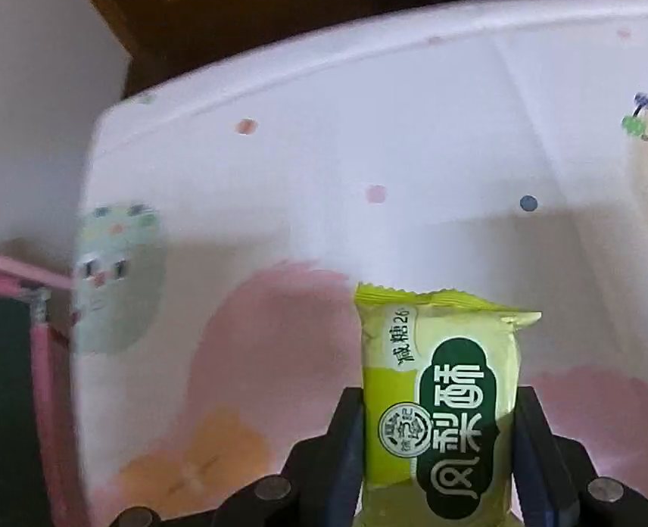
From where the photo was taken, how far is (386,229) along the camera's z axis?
265 millimetres

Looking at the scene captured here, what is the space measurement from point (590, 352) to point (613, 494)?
171mm

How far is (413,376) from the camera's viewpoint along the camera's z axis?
10.8cm

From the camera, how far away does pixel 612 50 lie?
0.878ft

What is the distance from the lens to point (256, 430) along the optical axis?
0.248m

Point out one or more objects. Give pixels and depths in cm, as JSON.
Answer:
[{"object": "table", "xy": [509, 135], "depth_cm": 26.5}, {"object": "green snack", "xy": [440, 416], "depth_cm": 10.4}]

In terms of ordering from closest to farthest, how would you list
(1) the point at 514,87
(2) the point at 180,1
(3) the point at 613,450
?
1. (3) the point at 613,450
2. (1) the point at 514,87
3. (2) the point at 180,1

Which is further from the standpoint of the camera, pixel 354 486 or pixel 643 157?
pixel 643 157

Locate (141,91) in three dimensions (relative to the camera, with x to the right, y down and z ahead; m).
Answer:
(-0.595, -0.531, 1.323)

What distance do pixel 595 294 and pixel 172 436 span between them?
25.9 centimetres

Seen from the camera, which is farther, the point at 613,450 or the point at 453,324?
the point at 613,450

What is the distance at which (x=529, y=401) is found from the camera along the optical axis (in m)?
0.102

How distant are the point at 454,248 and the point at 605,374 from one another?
0.355ft

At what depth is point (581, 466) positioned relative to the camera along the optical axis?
7.7 centimetres

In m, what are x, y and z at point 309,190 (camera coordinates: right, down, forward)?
(-0.009, -0.045, 0.288)

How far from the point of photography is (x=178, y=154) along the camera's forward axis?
0.331 metres

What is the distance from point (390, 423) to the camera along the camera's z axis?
10.7cm

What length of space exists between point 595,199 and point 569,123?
0.057 metres
